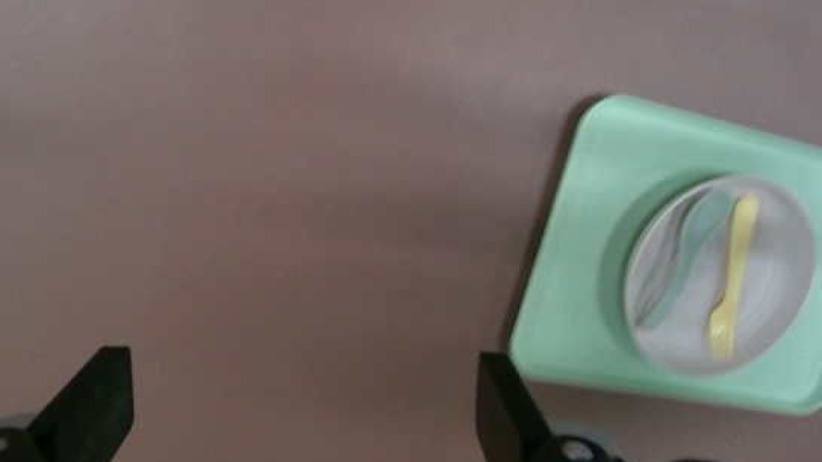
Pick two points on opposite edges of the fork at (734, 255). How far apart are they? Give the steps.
Actual span ≈ 16.0 cm
Opposite edges: (716, 360), (745, 196)
Apparent span = sqrt((745 - 716)^2 + (360 - 196)^2) = 167 px
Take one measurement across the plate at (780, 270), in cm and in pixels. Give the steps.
Actual span ≈ 19.0 cm
Opposite edges: (687, 373), (752, 178)
Apparent span = sqrt((752 - 687)^2 + (373 - 178)^2) = 206 px
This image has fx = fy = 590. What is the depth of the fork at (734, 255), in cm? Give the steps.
Distance from the camera = focal length * actual span / apparent span = 590 * 16.0 / 167 = 56.5 cm
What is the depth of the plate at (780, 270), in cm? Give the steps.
Distance from the camera = focal length * actual span / apparent span = 590 * 19.0 / 206 = 54.4 cm
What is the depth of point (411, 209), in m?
0.49
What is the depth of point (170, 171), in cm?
45.4
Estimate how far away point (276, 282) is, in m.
0.49
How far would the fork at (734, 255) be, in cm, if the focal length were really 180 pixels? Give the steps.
Distance from the camera = focal length * actual span / apparent span = 180 * 16.0 / 167 = 17.2 cm
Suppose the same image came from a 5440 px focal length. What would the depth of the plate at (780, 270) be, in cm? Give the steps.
Distance from the camera = focal length * actual span / apparent span = 5440 * 19.0 / 206 = 501.7 cm
